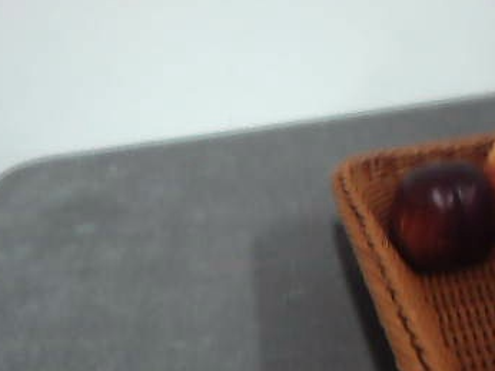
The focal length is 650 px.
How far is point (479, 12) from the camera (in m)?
0.685
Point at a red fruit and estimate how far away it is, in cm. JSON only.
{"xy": [442, 219], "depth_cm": 36.4}
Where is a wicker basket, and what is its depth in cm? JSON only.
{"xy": [462, 327], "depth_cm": 34.5}
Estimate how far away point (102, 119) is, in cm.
72.1
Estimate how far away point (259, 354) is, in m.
0.365
